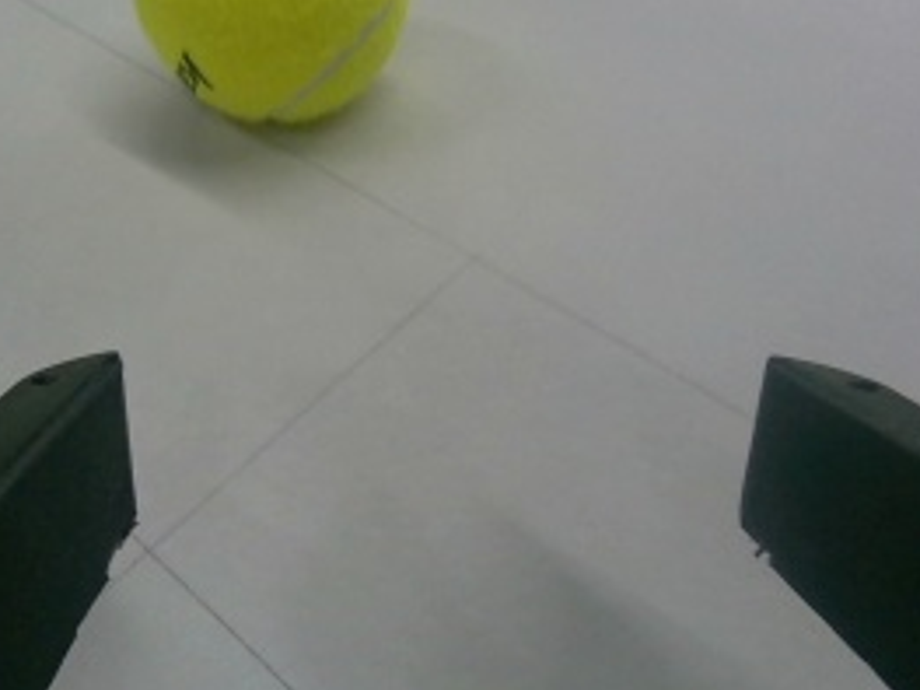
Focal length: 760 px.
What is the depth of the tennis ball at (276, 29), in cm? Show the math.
Actual size ≈ 5.8 cm
Edge pixels: (145, 29), (400, 29)
Apparent size = 400 − 145 = 255 px
Distance = focal length × actual size / apparent size = 760 × 5.8 / 255 = 17.3 cm
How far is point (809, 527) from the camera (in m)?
0.086
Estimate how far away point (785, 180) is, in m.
0.188
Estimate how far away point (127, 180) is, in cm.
18.7
